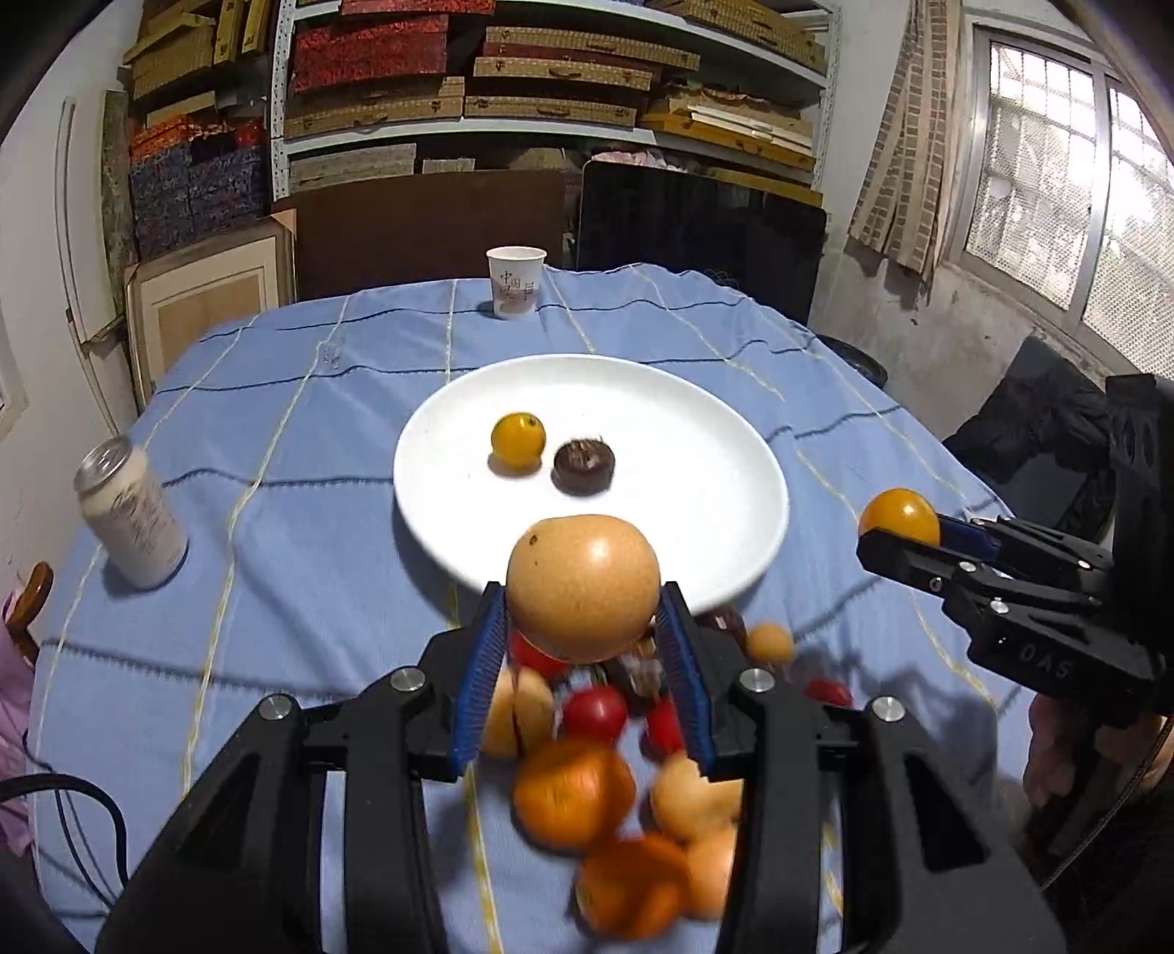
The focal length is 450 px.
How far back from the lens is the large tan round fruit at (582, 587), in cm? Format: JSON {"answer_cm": 10.0}
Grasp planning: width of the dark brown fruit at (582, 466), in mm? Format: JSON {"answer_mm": 40}
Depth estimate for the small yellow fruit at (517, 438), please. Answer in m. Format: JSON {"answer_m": 0.287}
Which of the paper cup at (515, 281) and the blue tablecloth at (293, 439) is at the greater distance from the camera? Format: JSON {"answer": "paper cup"}
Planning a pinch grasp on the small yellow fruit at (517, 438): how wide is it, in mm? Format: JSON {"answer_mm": 36}
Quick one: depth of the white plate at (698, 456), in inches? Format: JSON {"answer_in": 13.3}
